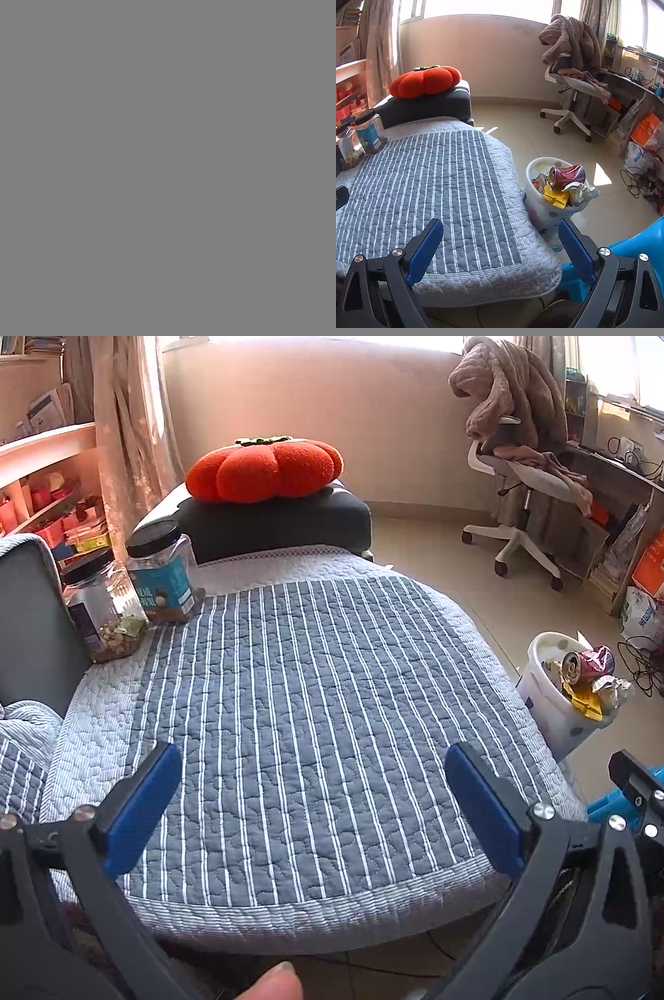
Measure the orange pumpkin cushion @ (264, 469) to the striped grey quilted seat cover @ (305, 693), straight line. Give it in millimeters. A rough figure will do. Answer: 434
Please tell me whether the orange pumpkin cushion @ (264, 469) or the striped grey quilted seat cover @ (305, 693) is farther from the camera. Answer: orange pumpkin cushion
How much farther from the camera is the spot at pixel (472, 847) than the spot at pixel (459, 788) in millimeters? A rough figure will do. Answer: 156
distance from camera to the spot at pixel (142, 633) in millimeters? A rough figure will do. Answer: 453
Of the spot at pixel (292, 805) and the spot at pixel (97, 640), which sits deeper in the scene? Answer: spot at pixel (97, 640)
